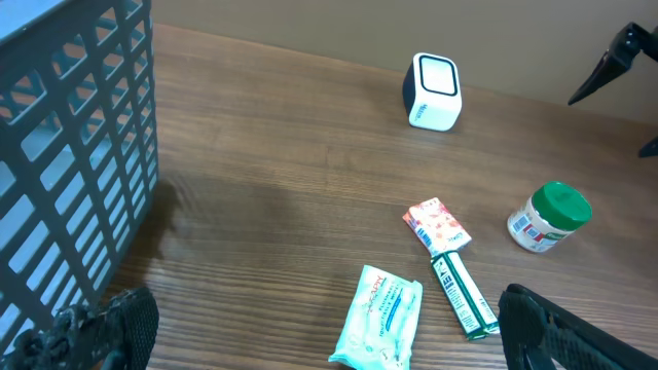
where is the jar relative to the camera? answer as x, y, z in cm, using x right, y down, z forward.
(28.3, 3.1, 41.4)
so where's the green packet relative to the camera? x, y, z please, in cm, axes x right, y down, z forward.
(15.6, 14.2, 35.5)
